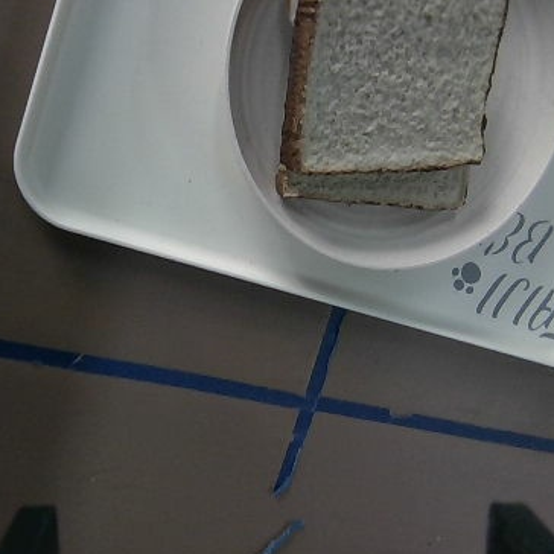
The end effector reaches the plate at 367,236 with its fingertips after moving 7.3cm to the right, 5.0cm up and 24.0cm forward.
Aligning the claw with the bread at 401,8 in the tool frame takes 7.3cm to the right and 15.8cm up.
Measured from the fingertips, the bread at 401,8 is 25.3cm away.
